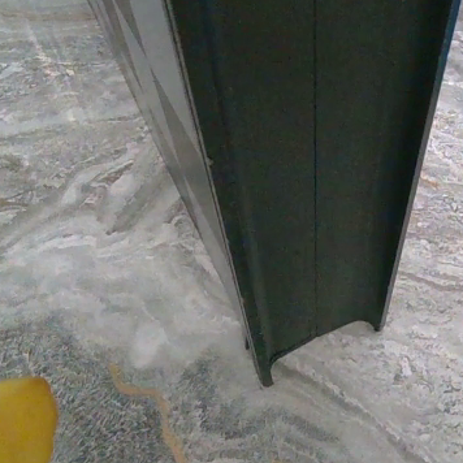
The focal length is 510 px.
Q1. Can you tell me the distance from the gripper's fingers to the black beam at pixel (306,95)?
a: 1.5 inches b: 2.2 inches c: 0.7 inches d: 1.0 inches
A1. b

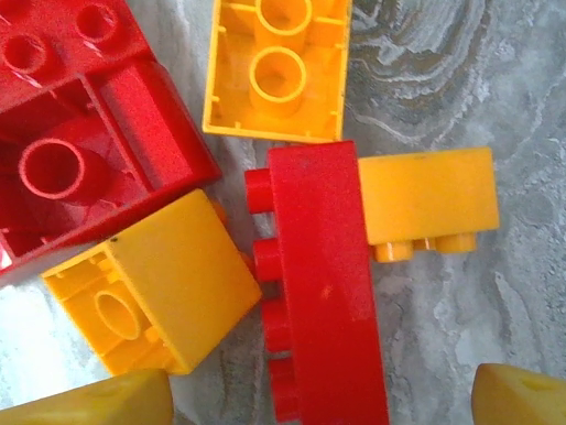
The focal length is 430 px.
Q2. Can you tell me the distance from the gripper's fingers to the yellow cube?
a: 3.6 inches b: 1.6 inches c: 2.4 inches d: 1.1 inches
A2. b

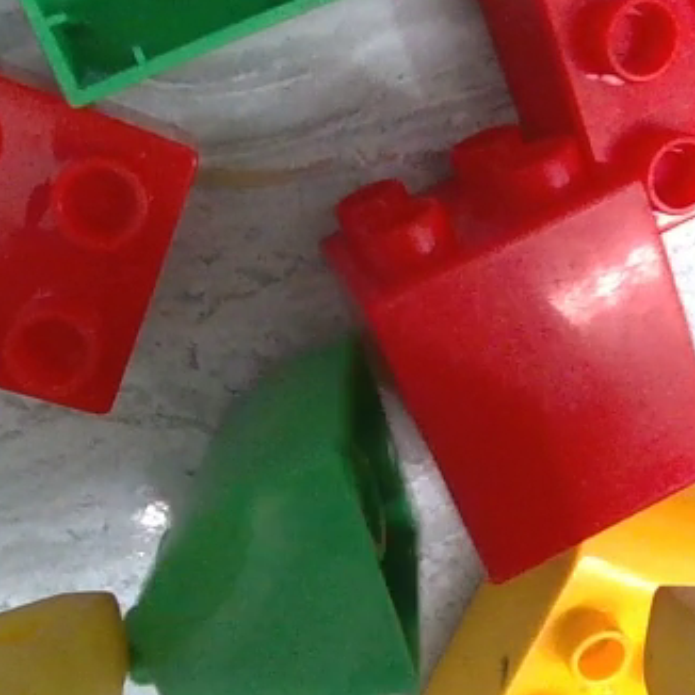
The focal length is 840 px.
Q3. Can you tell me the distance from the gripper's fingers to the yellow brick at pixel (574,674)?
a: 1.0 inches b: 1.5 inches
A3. b

